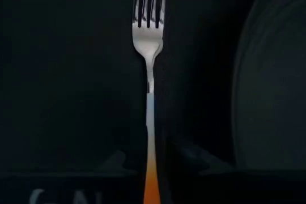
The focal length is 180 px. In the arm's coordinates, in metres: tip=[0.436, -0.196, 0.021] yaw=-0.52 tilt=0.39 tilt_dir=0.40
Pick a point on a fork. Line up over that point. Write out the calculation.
Fork: pixel (149, 85)
Spot straight below the gripper: (150, 131)
Offset right in the image ≈ -0.003 m
Offset up in the image ≈ 0.031 m
Image right, in the arm's axes = (cos(yaw), sin(yaw)) = (cos(-0.52), sin(-0.52)) = (0.868, -0.497)
Image up, in the arm's axes = (-sin(yaw), cos(yaw)) = (0.497, 0.868)
Move = offset right × image right + offset up × image up = -0.003 × (0.868, -0.497) + 0.031 × (0.497, 0.868) = (0.013, 0.028) m
Goal = tip + move = (0.436, -0.196) + (0.013, 0.028) = (0.449, -0.168) m
Length of the move = √(0.013² + 0.028²) = 0.031 m
Lined up before moving (within 0.02 m)? 0.031 ≥ 0.02, so no
